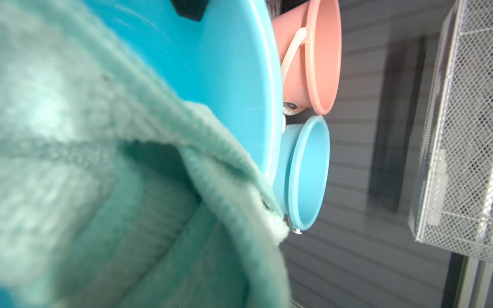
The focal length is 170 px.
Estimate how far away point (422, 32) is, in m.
0.40
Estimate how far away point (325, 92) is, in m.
0.43
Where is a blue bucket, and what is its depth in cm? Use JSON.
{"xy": [305, 139], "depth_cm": 31.1}
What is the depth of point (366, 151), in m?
0.47
